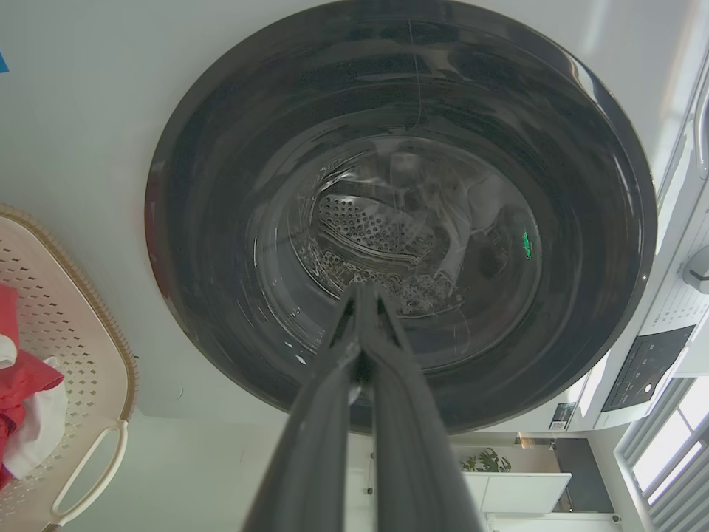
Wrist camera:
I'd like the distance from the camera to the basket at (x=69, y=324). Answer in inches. The basket at (x=69, y=324) sits about 16 inches away.
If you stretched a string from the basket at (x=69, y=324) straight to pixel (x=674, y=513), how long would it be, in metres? They're about 3.04 metres apart.
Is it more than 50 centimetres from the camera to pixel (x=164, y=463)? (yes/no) Yes
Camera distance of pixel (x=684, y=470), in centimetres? Pixel (x=684, y=470) sits about 192 centimetres away.
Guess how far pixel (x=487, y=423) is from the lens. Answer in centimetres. I'd say 45 centimetres.
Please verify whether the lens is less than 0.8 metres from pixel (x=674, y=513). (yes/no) No
